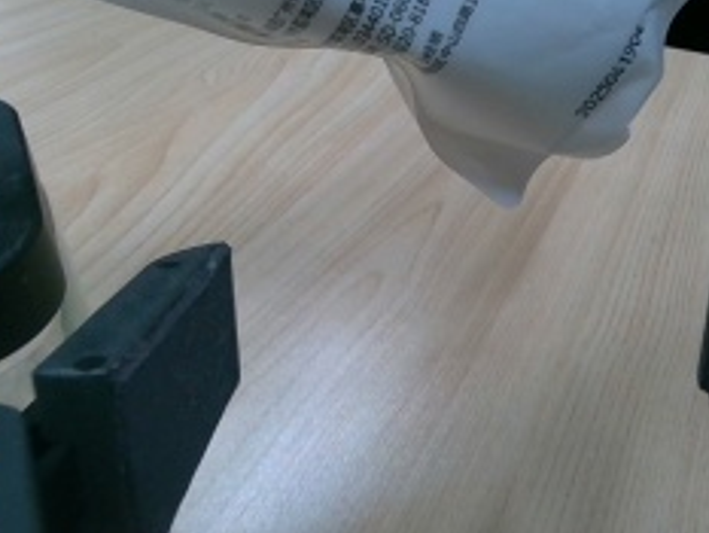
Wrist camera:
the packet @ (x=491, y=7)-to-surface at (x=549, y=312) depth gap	133 mm
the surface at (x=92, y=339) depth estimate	72 mm
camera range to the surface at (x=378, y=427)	174 mm
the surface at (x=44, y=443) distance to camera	68 mm
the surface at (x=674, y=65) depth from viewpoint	359 mm
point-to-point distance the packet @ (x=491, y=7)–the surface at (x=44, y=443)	66 mm
